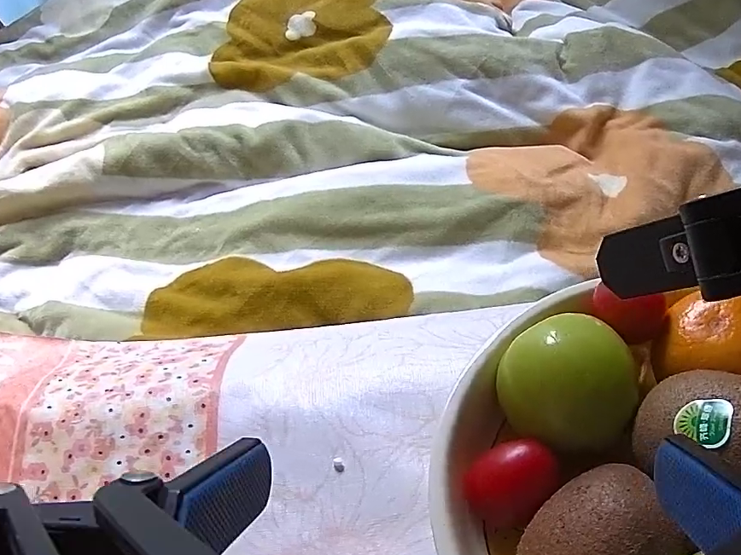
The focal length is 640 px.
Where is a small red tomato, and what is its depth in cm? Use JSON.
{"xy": [511, 476], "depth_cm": 22.2}
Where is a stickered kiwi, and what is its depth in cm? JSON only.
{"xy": [714, 424], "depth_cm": 19.8}
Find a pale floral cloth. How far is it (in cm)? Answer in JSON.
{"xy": [345, 390], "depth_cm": 28.5}
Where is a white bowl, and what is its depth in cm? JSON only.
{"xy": [463, 434], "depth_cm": 23.8}
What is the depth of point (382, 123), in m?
0.704
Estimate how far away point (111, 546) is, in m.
0.083
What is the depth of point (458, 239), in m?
0.586
